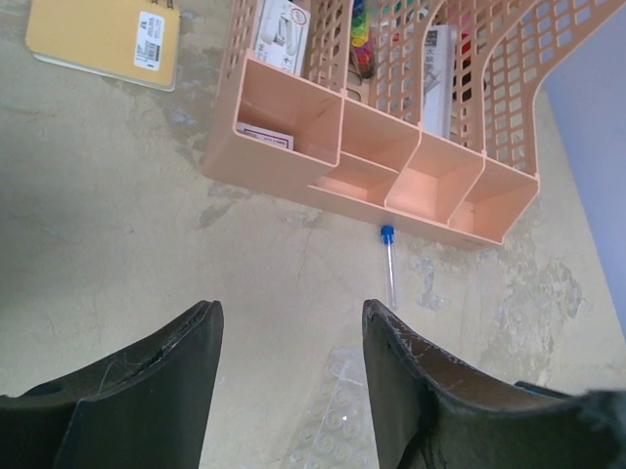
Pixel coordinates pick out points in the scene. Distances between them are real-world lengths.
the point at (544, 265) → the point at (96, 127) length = 544 mm
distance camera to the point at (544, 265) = 557 mm
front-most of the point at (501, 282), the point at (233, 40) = the point at (233, 40)
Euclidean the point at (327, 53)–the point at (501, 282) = 335 mm
